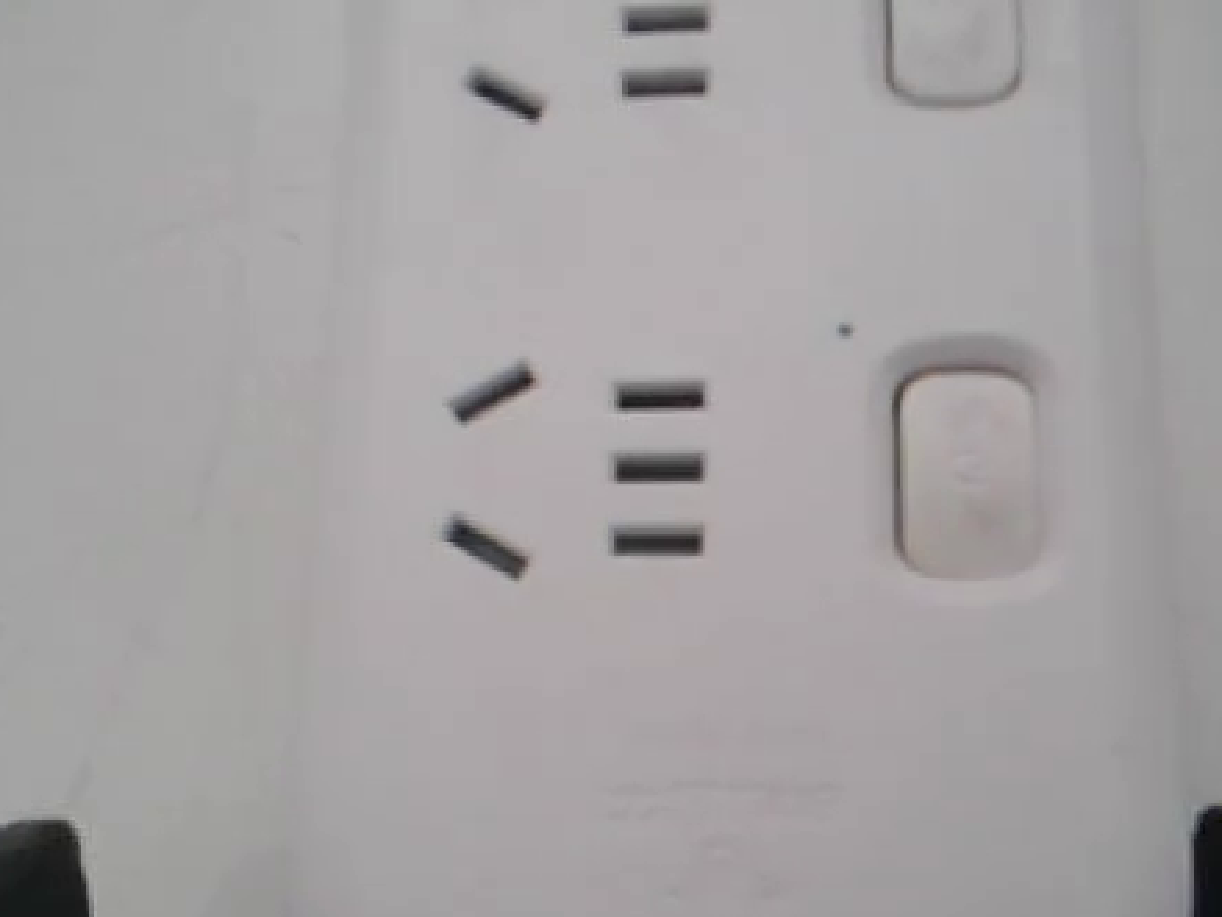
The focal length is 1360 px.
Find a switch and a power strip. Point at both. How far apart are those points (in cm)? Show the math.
Switch: at (967, 423), depth ≈ 11.2 cm
Power strip: at (745, 779), depth ≈ 10.7 cm
Offset in the image plane ≈ 3.4 cm
Depth offset = 11.2 - 10.7 = 0.5 cm
Distance = sqrt(offset in the image plane^2 + depth offset^2) = sqrt(3.4^2 + 0.5^2) = 3.4 cm
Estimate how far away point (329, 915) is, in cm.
10.9
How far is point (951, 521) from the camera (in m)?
0.110
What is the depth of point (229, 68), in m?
0.158
